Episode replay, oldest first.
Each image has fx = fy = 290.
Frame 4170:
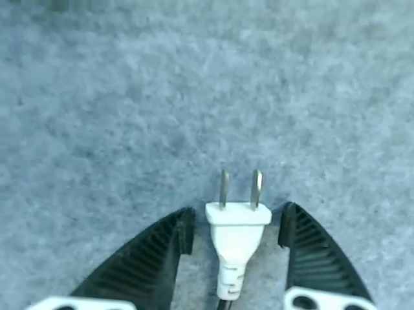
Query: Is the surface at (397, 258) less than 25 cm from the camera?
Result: yes
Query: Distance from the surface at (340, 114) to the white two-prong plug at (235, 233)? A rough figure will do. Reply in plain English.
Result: A string stretched from the white two-prong plug at (235, 233) to the surface at (340, 114) would measure 7 cm.
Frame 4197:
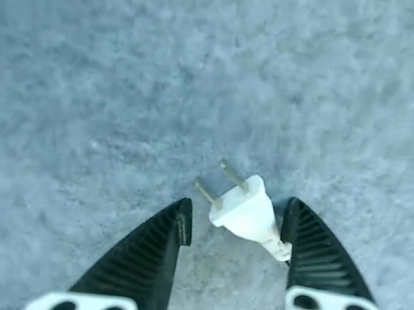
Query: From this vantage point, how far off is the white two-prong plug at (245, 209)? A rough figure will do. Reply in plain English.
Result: Looking through the camera, the white two-prong plug at (245, 209) is about 11 cm away.
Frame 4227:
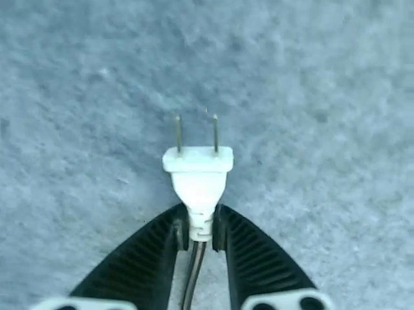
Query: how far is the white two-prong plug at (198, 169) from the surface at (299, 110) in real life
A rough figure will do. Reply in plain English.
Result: In the real scene, the surface at (299, 110) and the white two-prong plug at (198, 169) are separated by 4 cm, point to point.
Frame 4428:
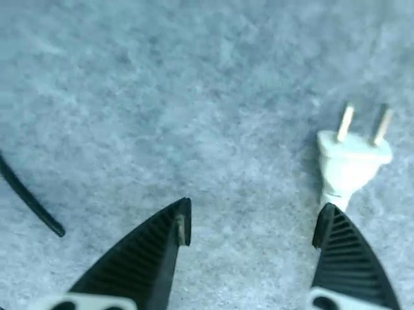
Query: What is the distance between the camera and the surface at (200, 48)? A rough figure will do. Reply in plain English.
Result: Relative to the camera, the surface at (200, 48) sits at a depth of 9 cm.
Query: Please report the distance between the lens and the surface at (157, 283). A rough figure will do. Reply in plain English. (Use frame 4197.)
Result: The range from the camera to the surface at (157, 283) is 8 cm.
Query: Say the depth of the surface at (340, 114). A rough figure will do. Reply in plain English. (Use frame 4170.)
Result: As far as I can tell, the surface at (340, 114) is 13 cm from the camera.
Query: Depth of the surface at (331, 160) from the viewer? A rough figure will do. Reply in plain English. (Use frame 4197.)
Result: The distance between the lens and the surface at (331, 160) is 11 cm.
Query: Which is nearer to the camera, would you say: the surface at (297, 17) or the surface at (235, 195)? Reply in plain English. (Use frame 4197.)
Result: Of the surface at (297, 17) and the surface at (235, 195), the lower depth value goes to the surface at (297, 17).
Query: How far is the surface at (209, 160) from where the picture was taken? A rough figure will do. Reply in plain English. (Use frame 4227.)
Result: The camera sees the surface at (209, 160) at a depth of 10 cm.
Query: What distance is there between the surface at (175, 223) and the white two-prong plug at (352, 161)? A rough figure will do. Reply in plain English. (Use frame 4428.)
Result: Measured in 3D, the distance from the surface at (175, 223) to the white two-prong plug at (352, 161) is 7 cm.
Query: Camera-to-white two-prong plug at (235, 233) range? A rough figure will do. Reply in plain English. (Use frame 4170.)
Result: The z-distance from the camera to the white two-prong plug at (235, 233) is 12 cm.
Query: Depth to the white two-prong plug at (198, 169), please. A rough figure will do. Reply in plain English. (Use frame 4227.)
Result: As far as I can tell, the white two-prong plug at (198, 169) is 10 cm from the camera.
